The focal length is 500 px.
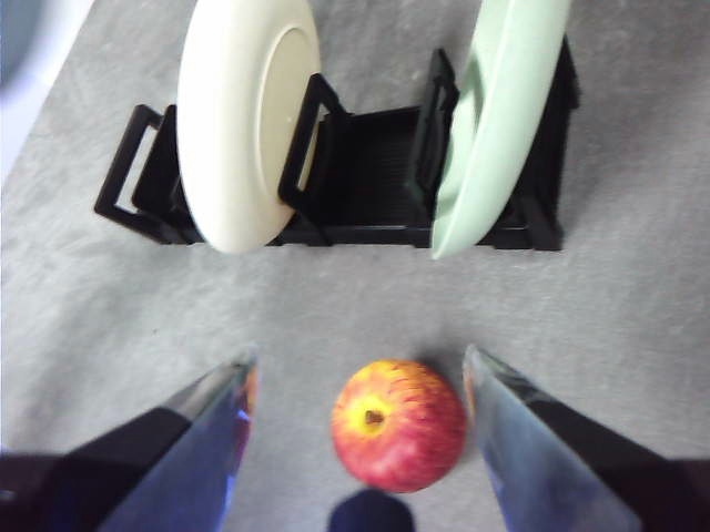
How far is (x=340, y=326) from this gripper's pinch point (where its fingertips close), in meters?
0.244

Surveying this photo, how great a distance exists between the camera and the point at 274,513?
1.141ft

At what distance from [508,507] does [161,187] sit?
1.460ft

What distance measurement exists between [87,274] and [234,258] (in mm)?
231

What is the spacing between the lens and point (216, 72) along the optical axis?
261mm

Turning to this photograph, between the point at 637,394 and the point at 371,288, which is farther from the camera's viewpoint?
the point at 371,288

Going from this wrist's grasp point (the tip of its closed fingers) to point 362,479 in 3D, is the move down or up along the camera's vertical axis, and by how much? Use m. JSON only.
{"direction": "down", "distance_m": 0.088}

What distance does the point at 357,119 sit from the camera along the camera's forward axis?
41.9cm

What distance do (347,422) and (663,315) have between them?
182 millimetres

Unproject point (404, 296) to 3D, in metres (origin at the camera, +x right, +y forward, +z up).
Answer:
(0.029, 0.359, -0.023)

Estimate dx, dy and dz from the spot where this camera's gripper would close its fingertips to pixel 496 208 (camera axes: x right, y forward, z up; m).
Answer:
(0.059, 0.088, 0.051)

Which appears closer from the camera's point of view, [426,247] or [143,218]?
[426,247]

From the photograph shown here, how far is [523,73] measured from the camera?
0.184 m

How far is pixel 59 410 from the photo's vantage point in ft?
1.678

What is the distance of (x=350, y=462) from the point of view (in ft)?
0.881

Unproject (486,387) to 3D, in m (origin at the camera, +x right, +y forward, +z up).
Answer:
(0.028, 0.115, -0.028)

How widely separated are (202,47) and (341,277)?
0.635ft

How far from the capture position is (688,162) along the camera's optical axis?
29.5 cm

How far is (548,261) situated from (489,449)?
0.734 feet

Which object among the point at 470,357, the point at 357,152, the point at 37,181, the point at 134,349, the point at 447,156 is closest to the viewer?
the point at 470,357

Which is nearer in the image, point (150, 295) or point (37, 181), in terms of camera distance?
point (150, 295)

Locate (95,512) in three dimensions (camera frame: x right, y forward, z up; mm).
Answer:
(-34, 64, -32)

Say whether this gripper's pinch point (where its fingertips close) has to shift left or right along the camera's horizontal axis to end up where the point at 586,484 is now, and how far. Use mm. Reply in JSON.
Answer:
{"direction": "right", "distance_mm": 35}

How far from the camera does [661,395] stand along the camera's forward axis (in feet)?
0.858

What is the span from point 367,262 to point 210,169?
0.149 metres

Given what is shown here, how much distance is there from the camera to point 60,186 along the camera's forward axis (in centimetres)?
69.1

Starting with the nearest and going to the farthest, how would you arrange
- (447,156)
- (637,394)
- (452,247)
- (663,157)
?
1. (452,247)
2. (637,394)
3. (663,157)
4. (447,156)
